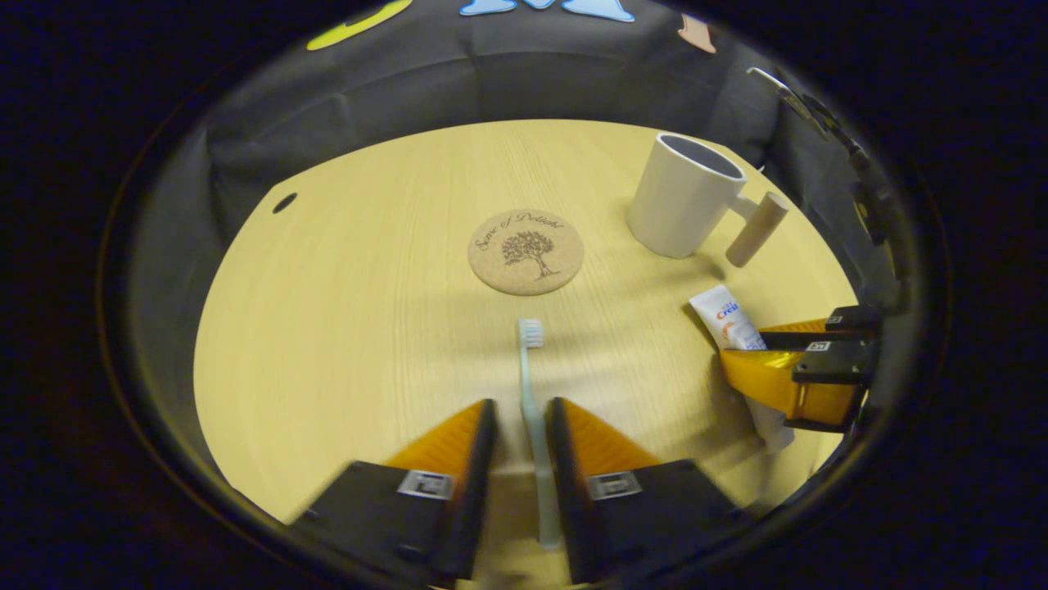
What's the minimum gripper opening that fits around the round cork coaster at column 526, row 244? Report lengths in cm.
10.0 cm.
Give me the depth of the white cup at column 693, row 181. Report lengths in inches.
5.9 in.
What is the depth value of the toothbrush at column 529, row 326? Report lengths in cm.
18.5 cm.
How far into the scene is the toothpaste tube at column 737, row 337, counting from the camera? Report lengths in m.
0.159 m.
